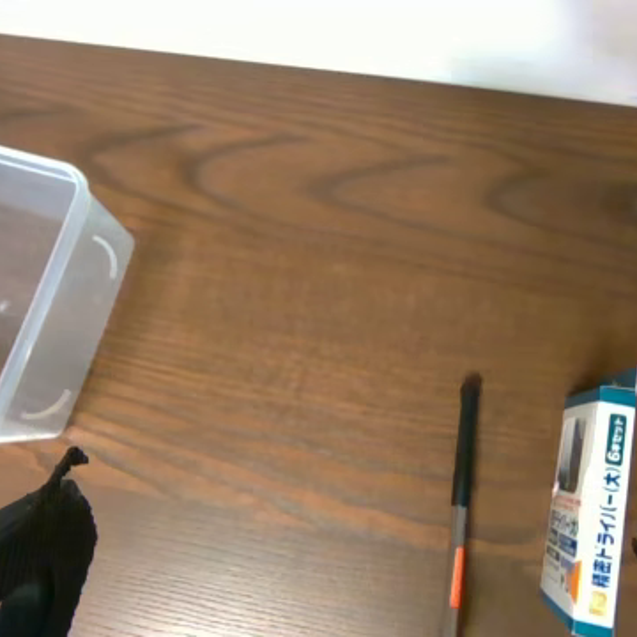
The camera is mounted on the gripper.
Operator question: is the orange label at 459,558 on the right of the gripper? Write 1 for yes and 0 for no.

1

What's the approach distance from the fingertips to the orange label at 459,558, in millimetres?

Approx. 204 millimetres

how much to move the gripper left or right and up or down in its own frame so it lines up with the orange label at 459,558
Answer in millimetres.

63 millimetres right, then 229 millimetres down

